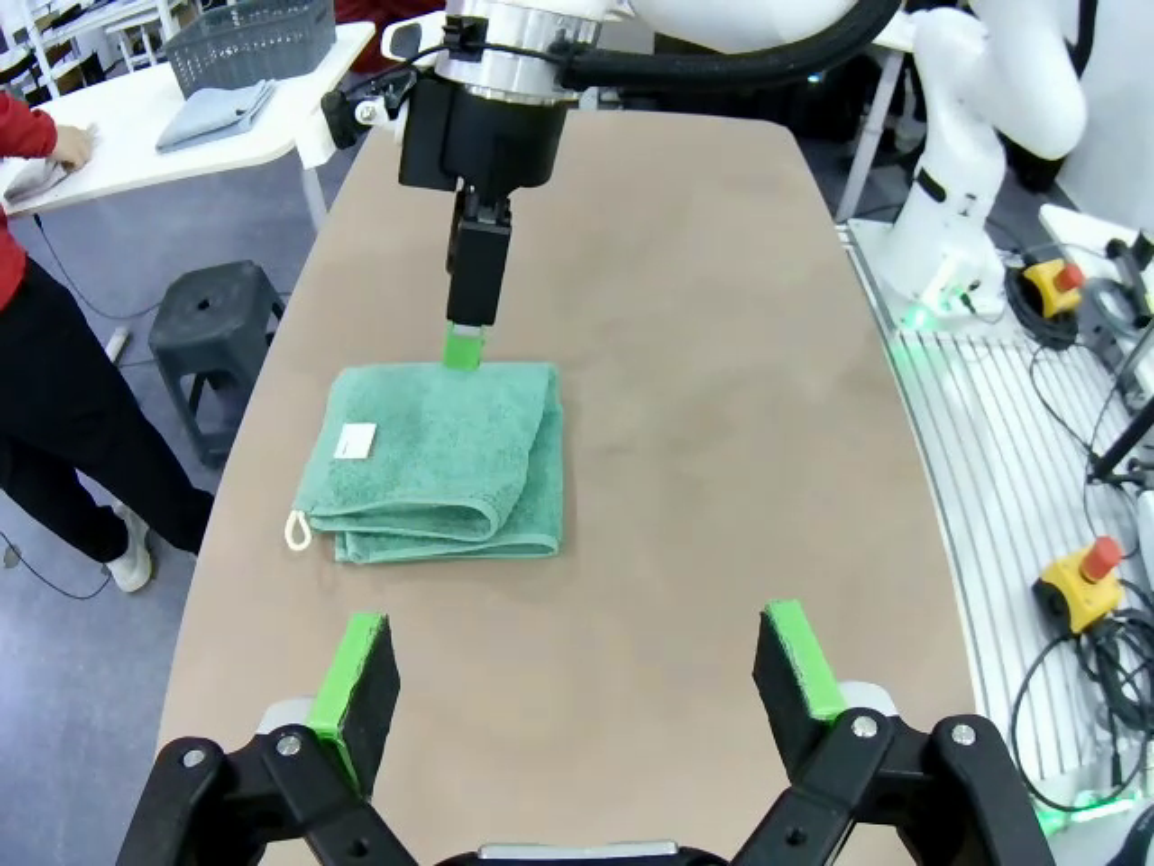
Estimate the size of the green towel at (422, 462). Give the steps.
True size ≈ 20.3 cm
Edges: (306, 465), (560, 460)
Size in the image = √((560 − 306)² + (465 − 460)²) = 254 px
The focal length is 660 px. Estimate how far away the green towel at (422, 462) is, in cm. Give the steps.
Distance from the camera = focal length × true size / size in the image = 660 × 20.3 / 254 = 52.7 cm
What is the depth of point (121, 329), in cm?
180.8
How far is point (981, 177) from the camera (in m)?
0.653
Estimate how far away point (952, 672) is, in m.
0.413
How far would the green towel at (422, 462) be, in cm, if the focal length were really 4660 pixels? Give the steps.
Distance from the camera = focal length × true size / size in the image = 4660 × 20.3 / 254 = 372.4 cm
